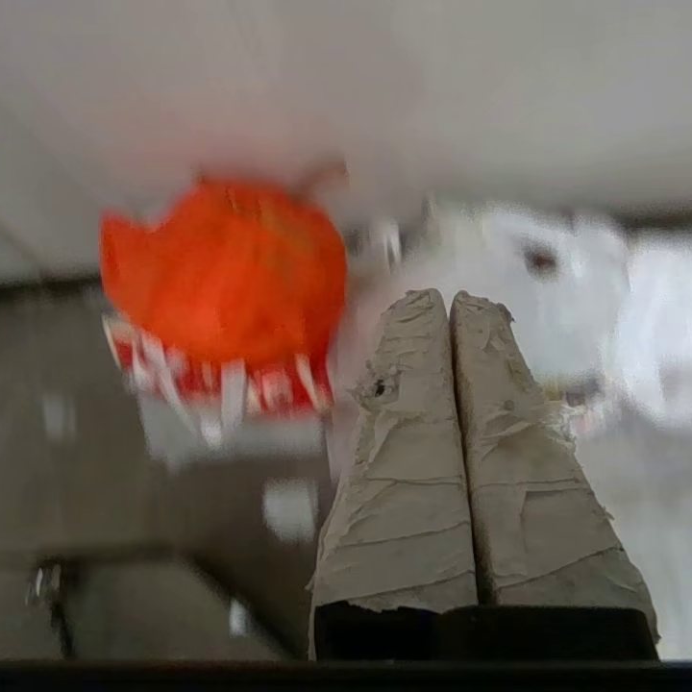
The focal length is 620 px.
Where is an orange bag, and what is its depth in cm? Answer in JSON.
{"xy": [225, 280], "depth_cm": 59.6}
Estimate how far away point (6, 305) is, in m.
0.926
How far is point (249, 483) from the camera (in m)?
0.830
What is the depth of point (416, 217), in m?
0.818
